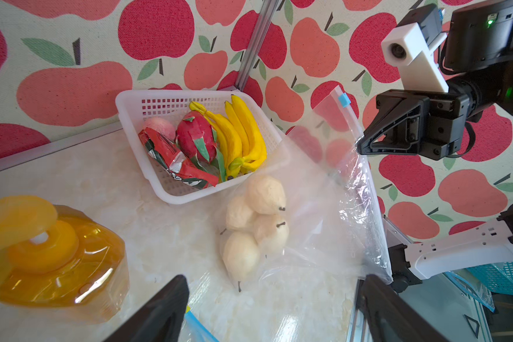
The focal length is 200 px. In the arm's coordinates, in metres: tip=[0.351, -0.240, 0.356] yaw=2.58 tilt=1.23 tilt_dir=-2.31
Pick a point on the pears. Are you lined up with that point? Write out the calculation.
Pears: at (264, 219)
Where the gripper would land, going straight down: (183, 335)
Gap right in the picture ≈ 0.074 m
Gap up in the picture ≈ 0.146 m
Picture right, in the arm's axes = (cos(yaw), sin(yaw)) = (cos(2.58), sin(2.58)) = (-0.846, 0.533)
Picture up, in the arm's axes = (-sin(yaw), cos(yaw)) = (-0.533, -0.846)
Move = gap right · picture right + gap up · picture up = 0.074 · (-0.846, 0.533) + 0.146 · (-0.533, -0.846) = (-0.140, -0.084) m
Goal = tip + move = (0.351, -0.240) + (-0.140, -0.084) = (0.211, -0.324) m
Distance to move = √((-0.140)² + (-0.084)²) = 0.163 m
Lined up (within 0.02 m)? 0.163 ≥ 0.02, so no
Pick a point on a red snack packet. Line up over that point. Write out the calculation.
Red snack packet: at (173, 155)
Where the gripper would land, going straight down: (183, 335)
Gap right in the picture ≈ -0.101 m
Gap up in the picture ≈ 0.227 m
Picture right, in the arm's axes = (cos(yaw), sin(yaw)) = (cos(2.58), sin(2.58)) = (-0.846, 0.533)
Picture up, in the arm's axes = (-sin(yaw), cos(yaw)) = (-0.533, -0.846)
Move = gap right · picture right + gap up · picture up = -0.101 · (-0.846, 0.533) + 0.227 · (-0.533, -0.846) = (-0.036, -0.246) m
Goal = tip + move = (0.351, -0.240) + (-0.036, -0.246) = (0.315, -0.486) m
Distance to move = √((-0.036)² + (-0.246)²) = 0.249 m
Lined up before moving (within 0.02 m)? 0.249 ≥ 0.02, so no
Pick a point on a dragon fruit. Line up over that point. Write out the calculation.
Dragon fruit: at (196, 137)
Where the gripper would land, going straight down: (183, 335)
Gap right in the picture ≈ -0.080 m, after correcting for the viewing angle (in raw pixels, the point is right of the landing spot)
Gap up in the picture ≈ 0.329 m
Picture right, in the arm's axes = (cos(yaw), sin(yaw)) = (cos(2.58), sin(2.58)) = (-0.846, 0.533)
Picture up, in the arm's axes = (-sin(yaw), cos(yaw)) = (-0.533, -0.846)
Move = gap right · picture right + gap up · picture up = -0.080 · (-0.846, 0.533) + 0.329 · (-0.533, -0.846) = (-0.108, -0.321) m
Goal = tip + move = (0.351, -0.240) + (-0.108, -0.321) = (0.243, -0.561) m
Distance to move = √((-0.108)² + (-0.321)²) = 0.339 m
Lined up before moving (within 0.02 m)? 0.339 ≥ 0.02, so no
